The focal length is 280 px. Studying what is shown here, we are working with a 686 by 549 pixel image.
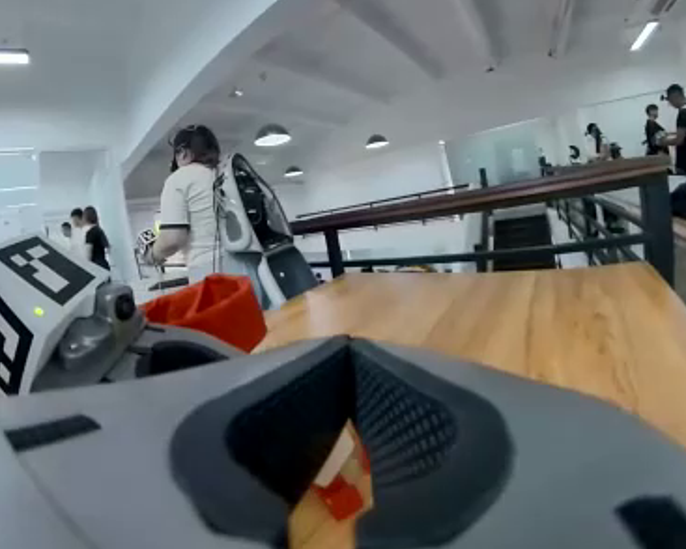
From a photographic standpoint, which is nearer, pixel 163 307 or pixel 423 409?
pixel 423 409

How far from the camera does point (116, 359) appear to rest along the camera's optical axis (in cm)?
14.7

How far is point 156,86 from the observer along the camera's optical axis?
2026 millimetres

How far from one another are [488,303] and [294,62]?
4.437m

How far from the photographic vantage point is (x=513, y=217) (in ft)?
18.525

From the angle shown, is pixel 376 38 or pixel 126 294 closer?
pixel 126 294

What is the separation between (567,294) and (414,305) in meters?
0.357

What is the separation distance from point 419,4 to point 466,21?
898 mm

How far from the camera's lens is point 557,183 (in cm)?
69.8

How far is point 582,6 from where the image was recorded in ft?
6.999

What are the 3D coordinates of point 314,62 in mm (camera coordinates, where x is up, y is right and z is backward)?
(3371, -492, -3702)

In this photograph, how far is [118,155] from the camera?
9.824ft

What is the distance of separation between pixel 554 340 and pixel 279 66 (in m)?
4.447

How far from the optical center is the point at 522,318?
503mm

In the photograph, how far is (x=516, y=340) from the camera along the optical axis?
1.460ft

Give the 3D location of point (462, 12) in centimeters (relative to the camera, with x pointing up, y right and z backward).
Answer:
(350.6, 166.8, -260.0)

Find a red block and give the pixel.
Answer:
(341, 490)

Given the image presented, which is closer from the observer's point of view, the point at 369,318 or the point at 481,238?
the point at 369,318
